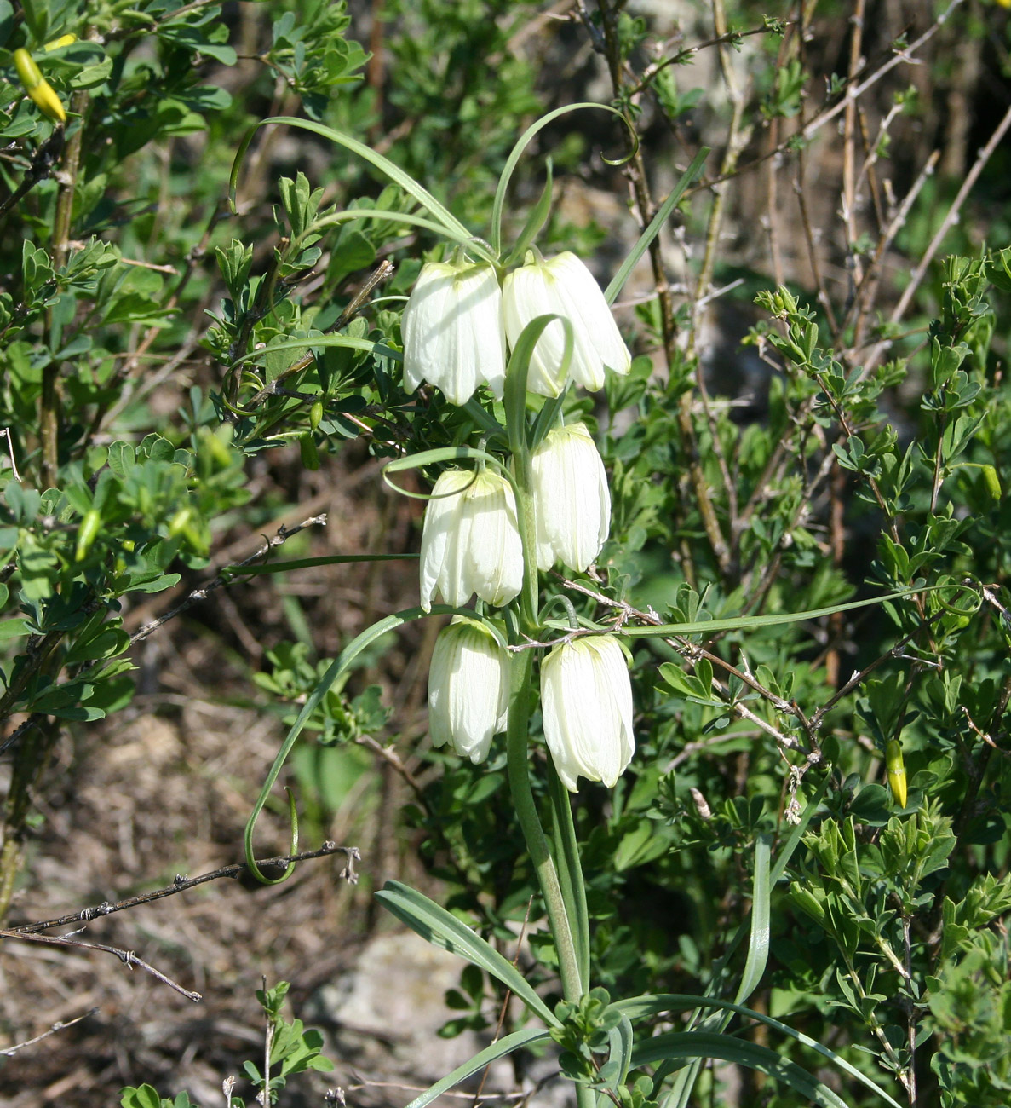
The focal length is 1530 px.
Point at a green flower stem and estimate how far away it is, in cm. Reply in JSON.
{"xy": [524, 728], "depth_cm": 46.1}
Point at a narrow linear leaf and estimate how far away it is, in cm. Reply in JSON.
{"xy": [768, 619], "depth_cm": 43.3}
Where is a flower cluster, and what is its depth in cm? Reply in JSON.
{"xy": [486, 510], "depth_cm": 42.6}
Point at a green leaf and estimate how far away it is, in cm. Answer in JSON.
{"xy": [460, 941], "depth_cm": 46.8}
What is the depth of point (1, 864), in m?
0.59
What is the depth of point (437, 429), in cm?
47.8
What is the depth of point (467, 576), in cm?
43.1
